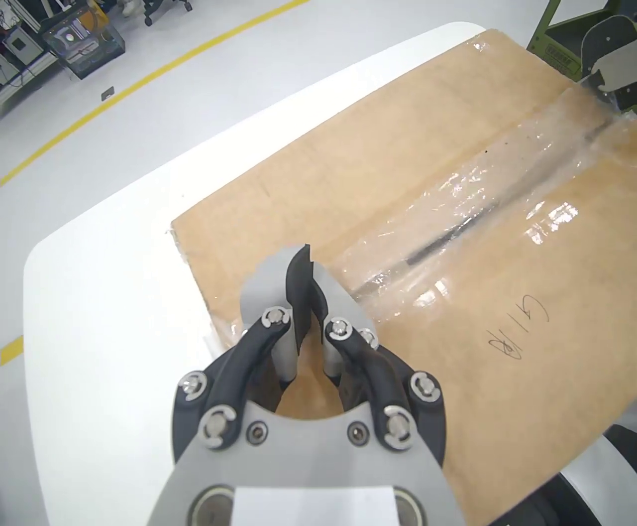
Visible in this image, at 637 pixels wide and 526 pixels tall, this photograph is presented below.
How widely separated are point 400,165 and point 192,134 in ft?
5.153

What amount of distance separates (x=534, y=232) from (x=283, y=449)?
16.0 cm

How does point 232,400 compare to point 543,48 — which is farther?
point 543,48

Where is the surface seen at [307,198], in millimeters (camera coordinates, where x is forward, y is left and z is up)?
(158, 1, 44)

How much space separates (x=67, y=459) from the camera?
0.967 ft

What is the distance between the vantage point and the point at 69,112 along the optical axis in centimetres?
169.5

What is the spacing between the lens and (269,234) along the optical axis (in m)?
0.155

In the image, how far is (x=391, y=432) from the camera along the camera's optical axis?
0.057 meters

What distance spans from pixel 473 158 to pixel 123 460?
0.491 meters

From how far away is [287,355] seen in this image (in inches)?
3.46

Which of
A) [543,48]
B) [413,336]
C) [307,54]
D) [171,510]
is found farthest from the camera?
[307,54]

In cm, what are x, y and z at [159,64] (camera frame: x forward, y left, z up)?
(165.7, 112.5, 150.8)

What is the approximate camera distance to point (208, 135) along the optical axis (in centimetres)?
131.9

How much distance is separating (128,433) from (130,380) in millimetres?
66

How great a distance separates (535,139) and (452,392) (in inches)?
6.27

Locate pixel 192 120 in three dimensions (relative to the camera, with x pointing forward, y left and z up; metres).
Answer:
(1.389, 0.703, 0.874)

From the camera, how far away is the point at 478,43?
0.567 feet

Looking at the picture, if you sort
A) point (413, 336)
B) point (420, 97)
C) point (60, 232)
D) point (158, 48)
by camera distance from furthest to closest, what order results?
point (158, 48) → point (60, 232) → point (420, 97) → point (413, 336)

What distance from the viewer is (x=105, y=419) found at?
0.303 meters

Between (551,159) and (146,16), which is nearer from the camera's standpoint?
(551,159)

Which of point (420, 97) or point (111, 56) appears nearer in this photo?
point (420, 97)

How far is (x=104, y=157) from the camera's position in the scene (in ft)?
4.704

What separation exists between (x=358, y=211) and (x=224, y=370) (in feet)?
0.378
